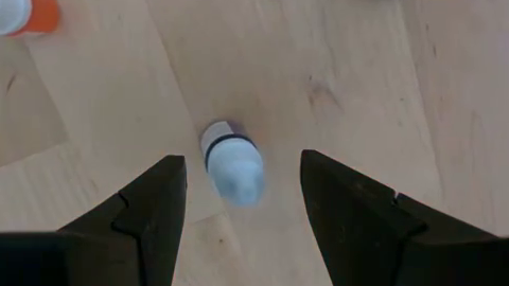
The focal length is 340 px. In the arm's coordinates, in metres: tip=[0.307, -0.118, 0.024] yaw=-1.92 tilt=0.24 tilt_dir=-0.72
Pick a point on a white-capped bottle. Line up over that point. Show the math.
White-capped bottle: pixel (229, 158)
Where the gripper would land: (244, 163)
Offset right in the image ~ -0.005 m
Offset up in the image ~ 0.003 m
Image right, in the arm's axes = (cos(yaw), sin(yaw)) = (cos(-1.92), sin(-1.92)) = (-0.342, -0.940)
Image up, in the arm's axes = (-sin(yaw), cos(yaw)) = (0.940, -0.342)
Move = offset right * image right + offset up * image up = -0.005 * (-0.342, -0.940) + 0.003 * (0.940, -0.342) = (0.005, 0.004) m
Goal = tip + move = (0.307, -0.118) + (0.005, 0.004) = (0.312, -0.114) m
Distance to move = sqrt(0.005**2 + 0.004**2) = 0.006 m
Already lined up (within 0.02 m)? 0.006 < 0.02, so yes
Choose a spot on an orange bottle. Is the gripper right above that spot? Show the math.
Orange bottle: pixel (4, 2)
Where the gripper would land: (244, 163)
Offset right in the image ~ -0.064 m
Offset up in the image ~ 0.047 m
Image right, in the arm's axes = (cos(yaw), sin(yaw)) = (cos(-1.92), sin(-1.92)) = (-0.342, -0.940)
Image up, in the arm's axes = (-sin(yaw), cos(yaw)) = (0.940, -0.342)
Move = offset right * image right + offset up * image up = -0.064 * (-0.342, -0.940) + 0.047 * (0.940, -0.342) = (0.066, 0.044) m
Goal = tip + move = (0.307, -0.118) + (0.066, 0.044) = (0.373, -0.074) m
Distance to move = sqrt(0.066**2 + 0.044**2) = 0.079 m
Lined up (within 0.02 m)? 0.079 >= 0.02, so no
